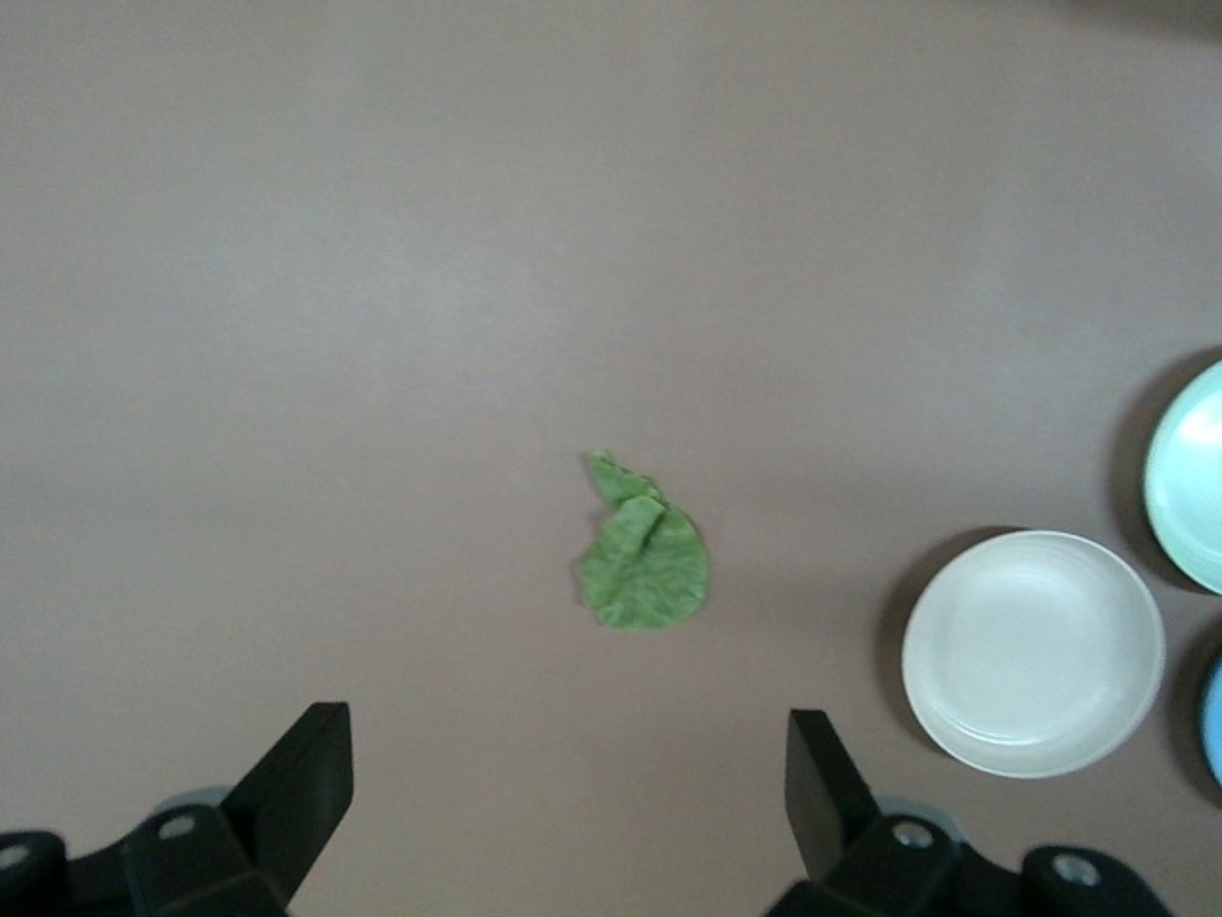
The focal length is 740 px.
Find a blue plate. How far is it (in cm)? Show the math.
Position in the image: (1186, 449)
Opposite edges: (1183, 390), (1183, 572)
Size in pixels = 572 - 390 = 182 px
Physical size ≈ 13.8 cm
Depth = focal length · physical size / size in pixels = 740 · 13.8 / 182 = 56.1 cm
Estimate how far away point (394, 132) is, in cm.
56.7
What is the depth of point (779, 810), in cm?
61.7
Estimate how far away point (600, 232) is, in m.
0.57
